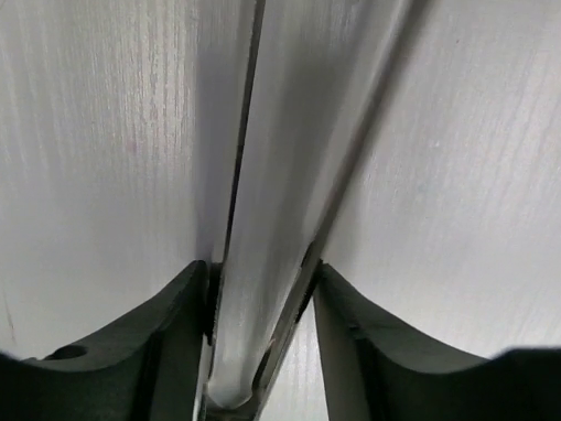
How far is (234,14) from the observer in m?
0.111

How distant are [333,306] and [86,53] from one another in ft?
0.309

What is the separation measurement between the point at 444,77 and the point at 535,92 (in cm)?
2.7

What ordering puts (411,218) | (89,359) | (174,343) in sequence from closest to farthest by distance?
1. (89,359)
2. (174,343)
3. (411,218)

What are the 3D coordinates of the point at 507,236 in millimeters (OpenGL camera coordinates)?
(75, -9, -144)

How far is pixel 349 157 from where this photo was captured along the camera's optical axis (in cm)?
13.0

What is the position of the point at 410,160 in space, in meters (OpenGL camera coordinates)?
(0.039, 0.015, -0.131)

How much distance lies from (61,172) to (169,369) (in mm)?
76

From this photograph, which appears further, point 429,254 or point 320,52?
point 429,254

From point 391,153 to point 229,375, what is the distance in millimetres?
107

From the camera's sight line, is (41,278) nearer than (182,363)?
No

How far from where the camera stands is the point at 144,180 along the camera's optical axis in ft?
0.431

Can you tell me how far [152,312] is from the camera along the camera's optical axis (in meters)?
0.097

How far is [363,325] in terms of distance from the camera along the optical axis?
0.091m

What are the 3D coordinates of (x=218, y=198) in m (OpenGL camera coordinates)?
(-0.019, 0.004, -0.135)

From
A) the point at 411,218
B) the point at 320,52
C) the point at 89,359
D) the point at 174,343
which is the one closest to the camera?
the point at 89,359

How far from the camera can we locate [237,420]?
0.582 feet

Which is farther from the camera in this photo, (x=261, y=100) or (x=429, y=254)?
(x=429, y=254)

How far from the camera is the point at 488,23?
11.4cm

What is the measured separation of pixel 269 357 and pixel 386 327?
0.088 m

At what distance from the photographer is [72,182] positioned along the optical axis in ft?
0.431

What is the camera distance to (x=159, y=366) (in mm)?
79
